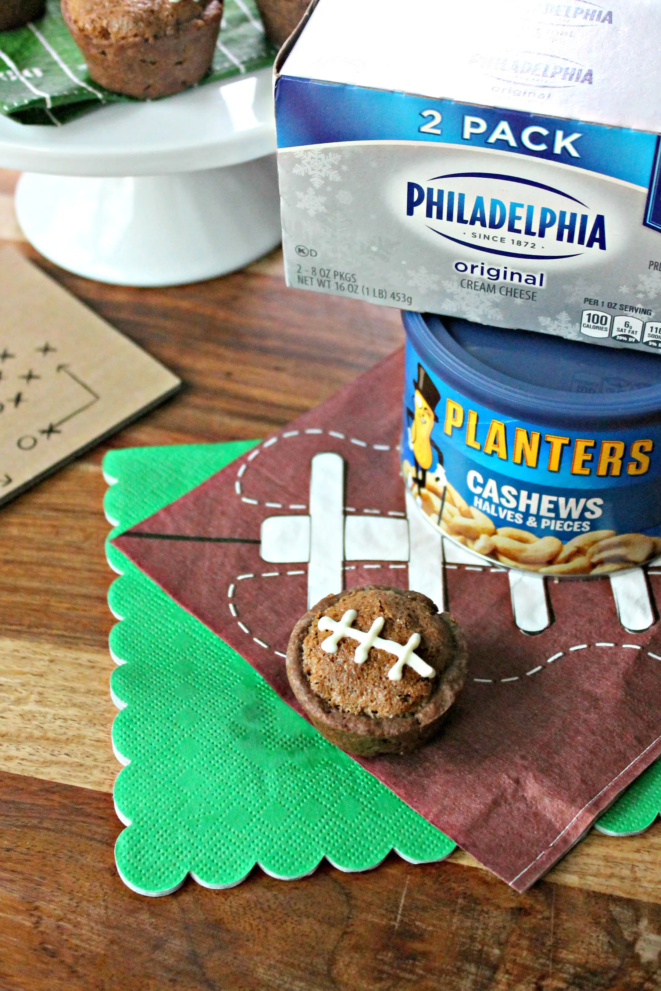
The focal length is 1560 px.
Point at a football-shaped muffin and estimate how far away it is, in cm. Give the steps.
Position in the image: (376, 668)
Endpoints: (286, 666), (465, 672)
Size in pixels = √((465 - 286)² + (672 - 666)²) = 179 px
Real size ≈ 5.2 cm
Depth = focal length · real size / size in pixels = 1560 · 5.2 / 179 = 45.3 cm
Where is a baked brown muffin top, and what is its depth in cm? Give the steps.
Position in the image: (378, 663)
Endpoints: (310, 683), (445, 625)
Size in pixels = √((445 - 310)² + (683 - 625)²) = 147 px
Real size ≈ 4.3 cm
Depth = focal length · real size / size in pixels = 1560 · 4.3 / 147 = 45.6 cm
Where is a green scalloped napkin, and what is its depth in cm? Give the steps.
Position in the image: (222, 731)
Endpoints: (103, 466), (293, 874)
Size in pixels = √((293 - 103)² + (874 - 466)²) = 450 px
Real size ≈ 13.5 cm
Depth = focal length · real size / size in pixels = 1560 · 13.5 / 450 = 46.8 cm
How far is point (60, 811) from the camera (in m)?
0.464
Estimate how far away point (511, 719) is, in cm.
47.4
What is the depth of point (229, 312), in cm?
61.5
